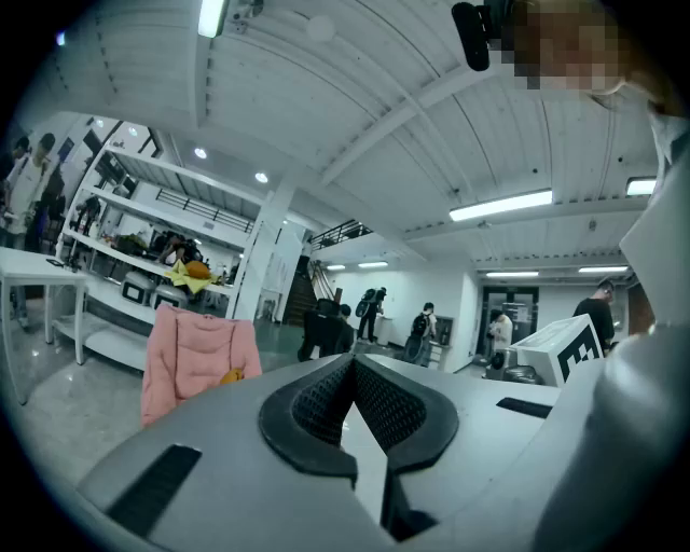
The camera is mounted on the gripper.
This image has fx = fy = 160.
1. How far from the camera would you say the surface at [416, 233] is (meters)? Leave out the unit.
3.01
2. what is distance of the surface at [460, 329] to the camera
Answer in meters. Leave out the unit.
3.09
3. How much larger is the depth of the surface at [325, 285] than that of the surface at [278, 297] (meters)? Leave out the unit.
1.10
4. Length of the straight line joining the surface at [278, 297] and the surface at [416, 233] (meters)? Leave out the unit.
3.44
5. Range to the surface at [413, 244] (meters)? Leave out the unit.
3.48
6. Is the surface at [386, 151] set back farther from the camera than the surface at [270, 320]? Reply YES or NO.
NO
